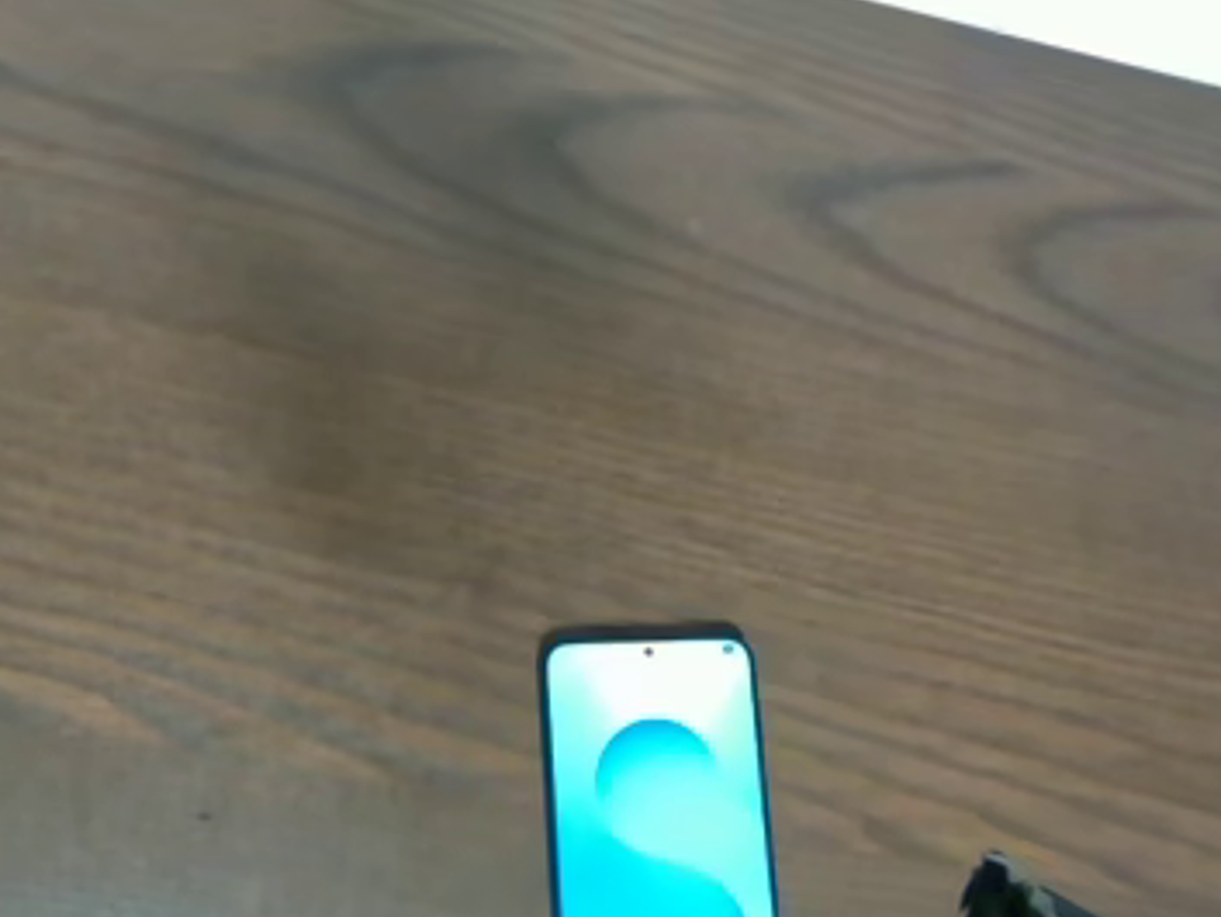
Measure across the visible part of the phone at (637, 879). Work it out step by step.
Actual size ≈ 7.3 cm
Edges: (556, 885), (773, 869)
Size in the image = √((773 - 556)² + (885 - 869)²) = 218 px
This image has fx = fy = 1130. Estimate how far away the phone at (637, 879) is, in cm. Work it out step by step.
Distance = focal length · actual size / size in the image = 1130 · 7.3 / 218 = 37.8 cm
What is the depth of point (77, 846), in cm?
35.2
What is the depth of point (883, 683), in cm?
40.2
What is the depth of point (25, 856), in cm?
34.9
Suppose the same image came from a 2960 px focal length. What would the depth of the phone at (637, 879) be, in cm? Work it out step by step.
Distance = focal length · actual size / size in the image = 2960 · 7.3 / 218 = 99.1 cm
